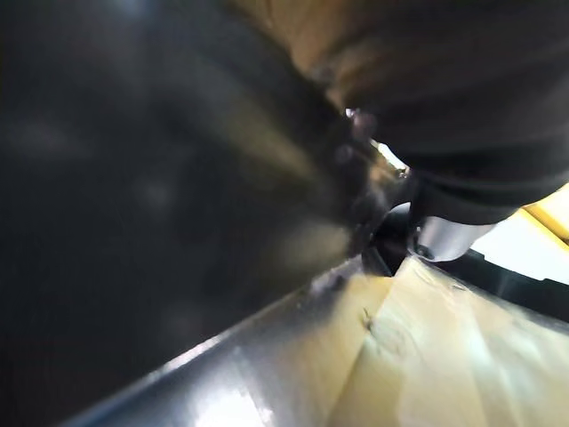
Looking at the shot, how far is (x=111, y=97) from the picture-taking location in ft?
0.254

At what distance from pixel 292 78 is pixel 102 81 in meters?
0.053

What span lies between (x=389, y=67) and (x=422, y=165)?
0.098ft

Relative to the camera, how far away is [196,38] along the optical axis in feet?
0.210

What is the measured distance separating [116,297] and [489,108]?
0.092 m

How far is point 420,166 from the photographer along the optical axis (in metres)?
0.076

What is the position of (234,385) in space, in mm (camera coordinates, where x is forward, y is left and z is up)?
(68, 15, -42)

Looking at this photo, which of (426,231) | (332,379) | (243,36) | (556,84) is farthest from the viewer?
(426,231)

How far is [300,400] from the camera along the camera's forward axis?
0.076 meters

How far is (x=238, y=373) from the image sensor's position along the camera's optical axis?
0.071 m

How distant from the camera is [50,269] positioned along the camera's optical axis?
0.159ft

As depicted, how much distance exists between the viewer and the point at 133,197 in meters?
0.068

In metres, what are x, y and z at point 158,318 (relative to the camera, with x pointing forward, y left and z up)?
(0.067, 0.033, -0.024)

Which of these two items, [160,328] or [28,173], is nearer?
[28,173]

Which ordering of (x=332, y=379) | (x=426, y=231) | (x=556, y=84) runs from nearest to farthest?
(x=556, y=84)
(x=332, y=379)
(x=426, y=231)

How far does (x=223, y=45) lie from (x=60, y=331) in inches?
2.77

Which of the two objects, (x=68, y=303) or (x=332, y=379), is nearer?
(x=68, y=303)

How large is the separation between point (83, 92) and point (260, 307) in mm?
81

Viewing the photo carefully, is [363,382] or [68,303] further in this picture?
[363,382]

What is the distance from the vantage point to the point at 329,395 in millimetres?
84

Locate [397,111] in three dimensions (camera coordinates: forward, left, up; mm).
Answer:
(64, -25, 26)

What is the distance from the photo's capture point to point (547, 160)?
0.056 meters
